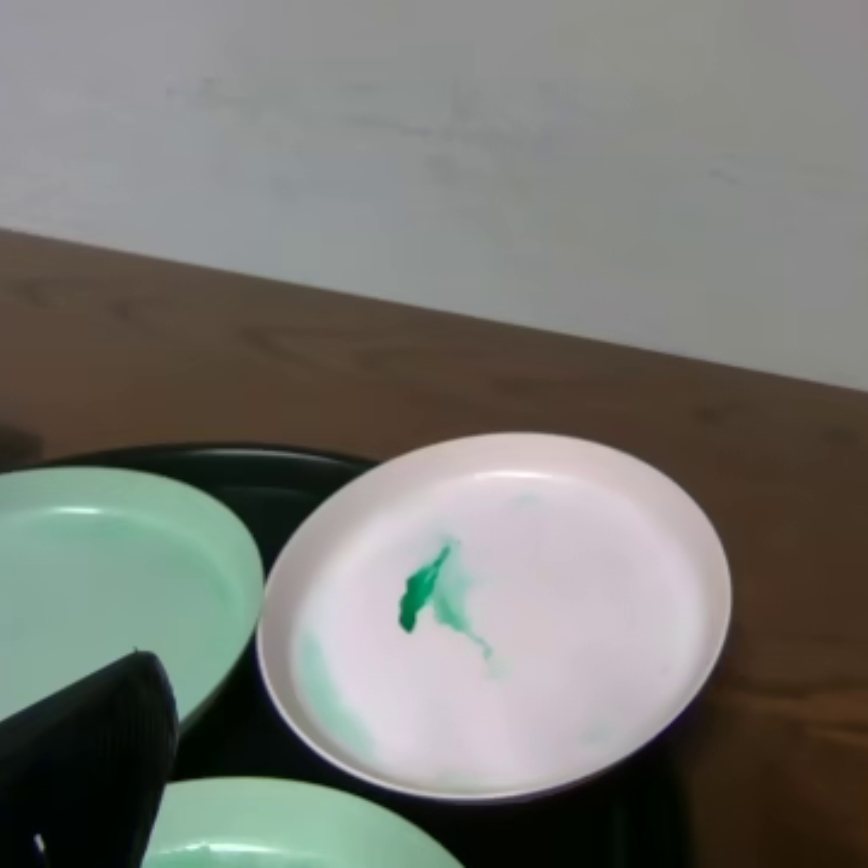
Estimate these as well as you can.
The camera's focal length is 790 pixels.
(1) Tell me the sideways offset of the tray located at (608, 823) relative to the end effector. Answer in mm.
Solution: 21 millimeters to the right.
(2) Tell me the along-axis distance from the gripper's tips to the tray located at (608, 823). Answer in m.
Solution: Around 0.110 meters.
